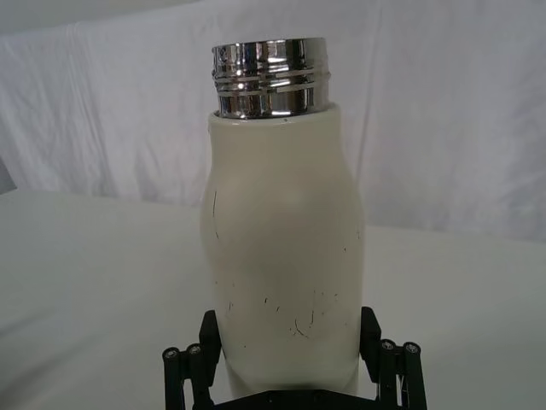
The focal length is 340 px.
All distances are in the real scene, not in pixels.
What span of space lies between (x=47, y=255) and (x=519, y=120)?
631mm

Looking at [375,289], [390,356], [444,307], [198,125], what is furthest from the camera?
[198,125]

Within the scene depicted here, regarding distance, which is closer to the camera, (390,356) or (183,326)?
(390,356)

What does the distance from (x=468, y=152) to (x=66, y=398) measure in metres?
0.50

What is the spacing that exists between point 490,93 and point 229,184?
415 millimetres

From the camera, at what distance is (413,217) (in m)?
0.49

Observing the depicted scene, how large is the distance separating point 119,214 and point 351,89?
0.42m

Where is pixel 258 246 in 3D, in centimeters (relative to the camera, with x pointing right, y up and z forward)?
(-0.6, -1.2, 11.4)

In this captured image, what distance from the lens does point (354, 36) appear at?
0.42 meters

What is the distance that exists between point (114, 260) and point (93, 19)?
0.43 m

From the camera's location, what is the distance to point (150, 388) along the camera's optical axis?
253mm

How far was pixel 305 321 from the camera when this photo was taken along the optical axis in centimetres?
12.6

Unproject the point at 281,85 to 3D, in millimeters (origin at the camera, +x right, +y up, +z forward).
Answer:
(2, 40, 109)

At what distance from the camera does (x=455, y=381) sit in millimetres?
238

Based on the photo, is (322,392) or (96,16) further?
(96,16)

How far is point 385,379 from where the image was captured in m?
0.14

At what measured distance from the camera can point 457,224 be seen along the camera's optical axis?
474mm

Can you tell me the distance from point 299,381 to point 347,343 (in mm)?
25

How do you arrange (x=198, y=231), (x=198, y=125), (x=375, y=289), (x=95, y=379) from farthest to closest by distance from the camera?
(x=198, y=125) > (x=198, y=231) > (x=375, y=289) > (x=95, y=379)

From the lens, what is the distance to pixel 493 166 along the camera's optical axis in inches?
16.87

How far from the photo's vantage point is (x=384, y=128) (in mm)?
456

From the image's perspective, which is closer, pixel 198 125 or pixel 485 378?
pixel 485 378

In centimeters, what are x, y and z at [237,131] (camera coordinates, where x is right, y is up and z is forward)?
(-1.3, 2.6, 11.0)
